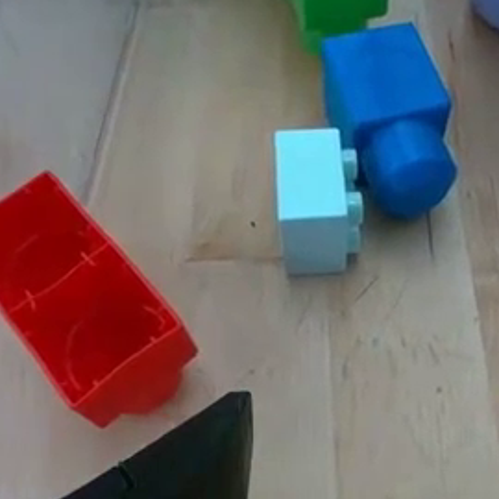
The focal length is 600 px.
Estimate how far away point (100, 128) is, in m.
0.216
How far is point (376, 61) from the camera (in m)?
0.188
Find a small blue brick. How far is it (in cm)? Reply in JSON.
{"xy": [389, 106], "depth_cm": 18.0}
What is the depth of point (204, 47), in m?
0.234
